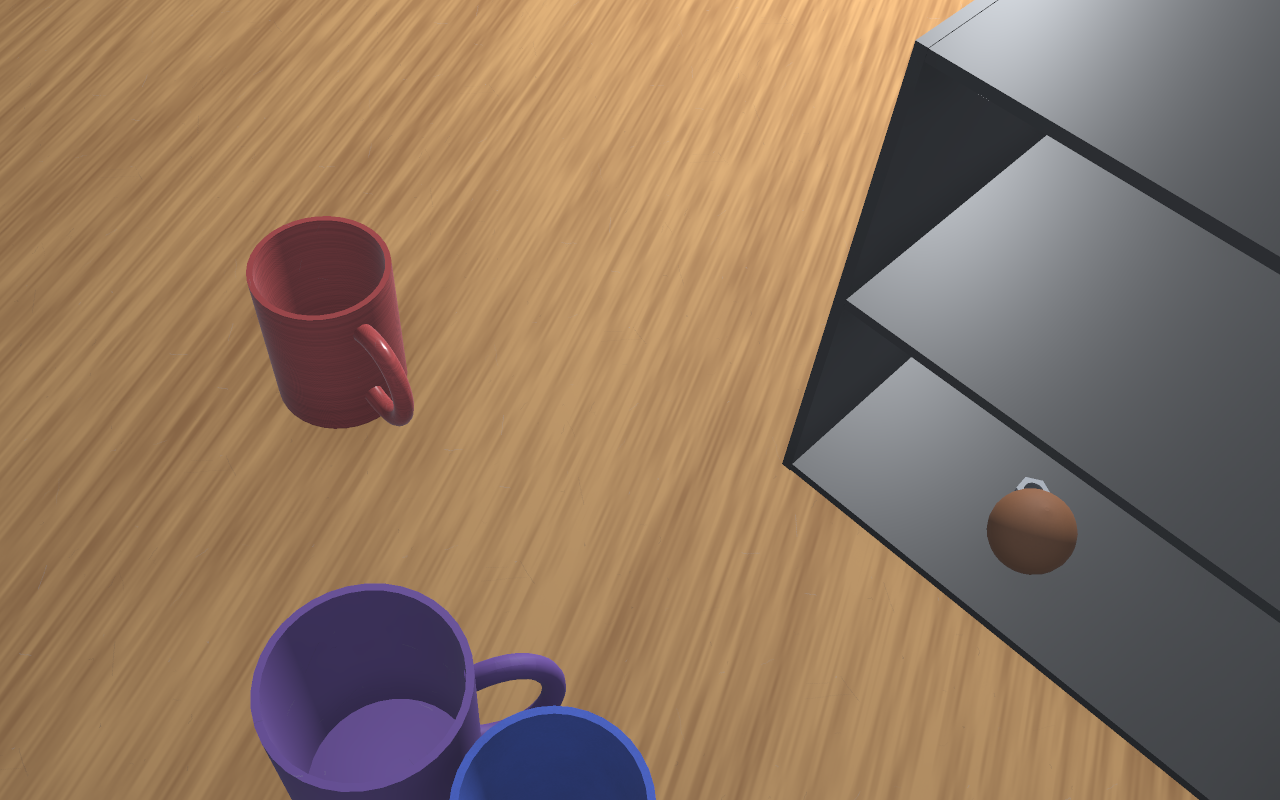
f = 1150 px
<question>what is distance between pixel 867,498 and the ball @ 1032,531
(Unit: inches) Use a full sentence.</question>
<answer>In the real scene, pixel 867,498 and the ball @ 1032,531 are separated by 3.4 in, point to point.</answer>
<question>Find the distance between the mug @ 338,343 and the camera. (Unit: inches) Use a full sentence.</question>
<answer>The picture puts the mug @ 338,343 at a depth of 21.9 in.</answer>
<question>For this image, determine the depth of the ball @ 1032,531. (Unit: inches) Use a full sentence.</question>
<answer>The distance from the camera to the ball @ 1032,531 is 21.7 in.</answer>
